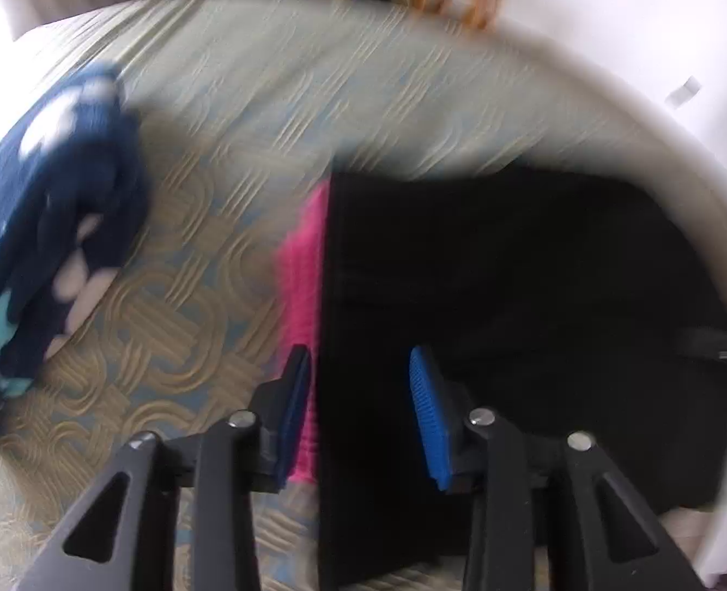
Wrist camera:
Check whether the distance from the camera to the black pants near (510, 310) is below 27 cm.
yes
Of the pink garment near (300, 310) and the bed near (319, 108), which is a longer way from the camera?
bed
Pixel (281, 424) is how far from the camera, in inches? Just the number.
3
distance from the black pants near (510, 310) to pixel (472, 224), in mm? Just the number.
54
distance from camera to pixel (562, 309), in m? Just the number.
0.17
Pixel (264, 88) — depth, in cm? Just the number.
23
